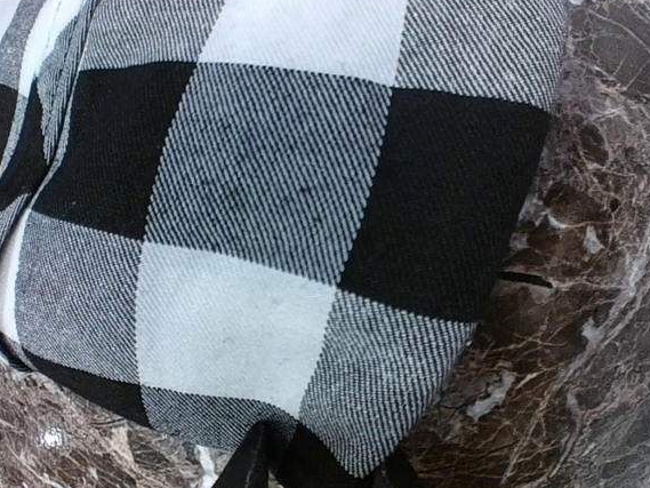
[request] Depth reading at the spot at (x=521, y=351)?
[reply] Around 8.7 centimeters
[request] Next: the spot at (x=118, y=26) or the spot at (x=152, y=468), which is closer to the camera?
[reply] The spot at (x=118, y=26)
[request] What's the depth to the spot at (x=462, y=118)?
[reply] Around 6.4 centimeters
